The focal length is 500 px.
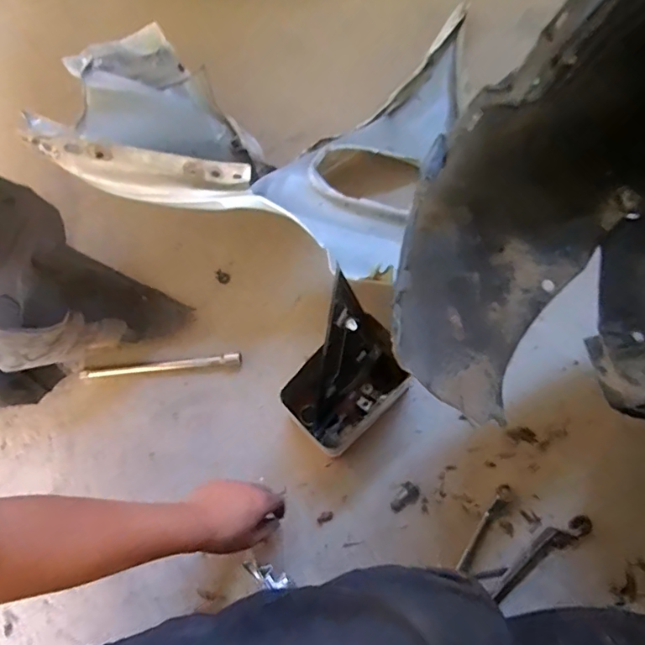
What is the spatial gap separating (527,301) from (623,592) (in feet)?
1.445

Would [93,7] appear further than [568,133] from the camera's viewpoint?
Yes

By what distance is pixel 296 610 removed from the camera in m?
0.405

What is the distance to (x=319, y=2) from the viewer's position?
1113 millimetres

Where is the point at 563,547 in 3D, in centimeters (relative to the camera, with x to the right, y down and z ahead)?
(31.7, 29.6, 65.4)

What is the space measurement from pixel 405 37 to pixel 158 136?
0.702 m

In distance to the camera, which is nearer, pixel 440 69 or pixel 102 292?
pixel 102 292

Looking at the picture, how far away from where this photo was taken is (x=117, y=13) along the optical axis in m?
1.116

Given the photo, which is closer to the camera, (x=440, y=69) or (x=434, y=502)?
(x=434, y=502)

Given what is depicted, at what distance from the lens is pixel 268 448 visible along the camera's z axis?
72.4 cm

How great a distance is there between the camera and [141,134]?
76.3 centimetres

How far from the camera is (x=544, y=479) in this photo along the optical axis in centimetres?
69.3

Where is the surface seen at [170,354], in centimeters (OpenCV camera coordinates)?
(-24.0, 5.1, 78.5)

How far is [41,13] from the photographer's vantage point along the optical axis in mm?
1159

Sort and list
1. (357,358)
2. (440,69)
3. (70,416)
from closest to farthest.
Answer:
(357,358), (70,416), (440,69)

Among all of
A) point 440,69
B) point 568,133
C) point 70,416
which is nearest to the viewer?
point 568,133

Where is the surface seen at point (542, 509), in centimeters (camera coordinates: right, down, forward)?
(30.0, 25.5, 67.9)

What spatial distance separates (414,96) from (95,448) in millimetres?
841

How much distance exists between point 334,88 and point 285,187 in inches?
23.59

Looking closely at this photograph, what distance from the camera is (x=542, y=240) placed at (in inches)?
19.27

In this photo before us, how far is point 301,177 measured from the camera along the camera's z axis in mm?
730

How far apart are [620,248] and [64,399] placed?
30.17 inches

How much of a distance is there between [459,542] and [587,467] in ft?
0.698
